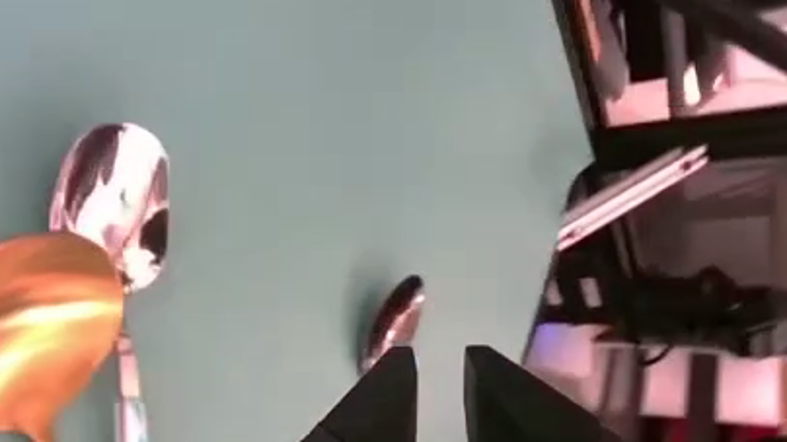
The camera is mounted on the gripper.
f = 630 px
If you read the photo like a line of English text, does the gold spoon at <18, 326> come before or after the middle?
Before
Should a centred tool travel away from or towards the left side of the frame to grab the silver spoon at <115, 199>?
Towards
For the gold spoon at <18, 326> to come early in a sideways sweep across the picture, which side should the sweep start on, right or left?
Left
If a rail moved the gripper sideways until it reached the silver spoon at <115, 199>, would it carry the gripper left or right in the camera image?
Left
